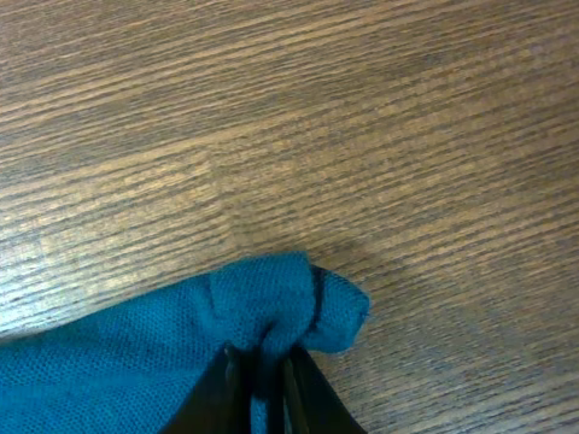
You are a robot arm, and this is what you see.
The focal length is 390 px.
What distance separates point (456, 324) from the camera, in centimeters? 10.3
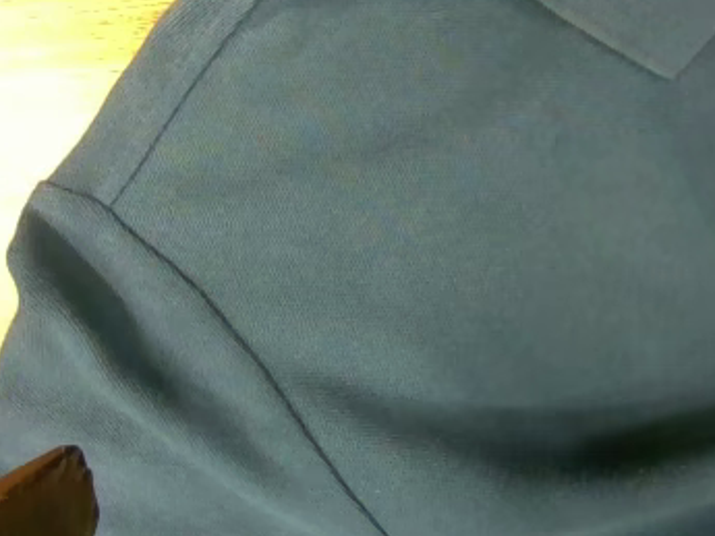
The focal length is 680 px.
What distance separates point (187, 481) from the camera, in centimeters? 21.5
